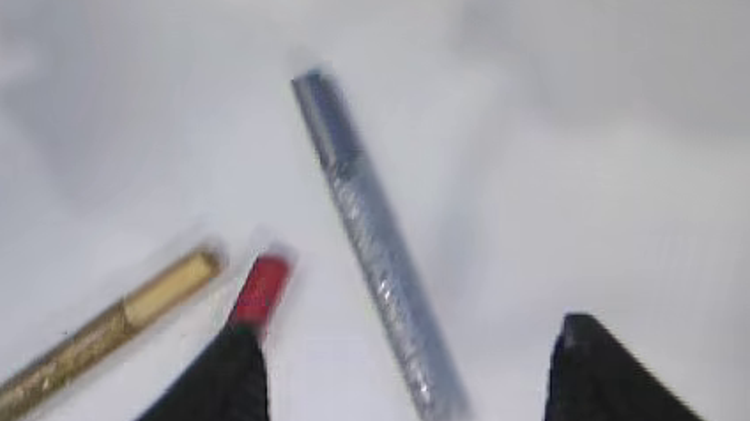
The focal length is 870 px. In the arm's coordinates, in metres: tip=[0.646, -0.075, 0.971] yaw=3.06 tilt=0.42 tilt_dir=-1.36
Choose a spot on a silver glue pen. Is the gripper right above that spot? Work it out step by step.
Silver glue pen: pixel (375, 248)
Spot straight below the gripper: (457, 222)
Gap right in the picture ~ -0.027 m
Gap up in the picture ~ -0.007 m
Picture right, in the arm's axes = (cos(yaw), sin(yaw)) = (cos(3.06), sin(3.06)) = (-0.997, 0.082)
Picture up, in the arm's axes = (-sin(yaw), cos(yaw)) = (-0.082, -0.997)
Move = gap right * picture right + gap up * picture up = -0.027 * (-0.997, 0.082) + (-0.007) * (-0.082, -0.997) = (0.027, 0.005) m
New position = tip + move = (0.646, -0.075) + (0.027, 0.005) = (0.673, -0.070) m
Length of the move = sqrt(0.027**2 + 0.005**2) = 0.027 m
Lined up (within 0.02 m)? 0.027 >= 0.02, so no
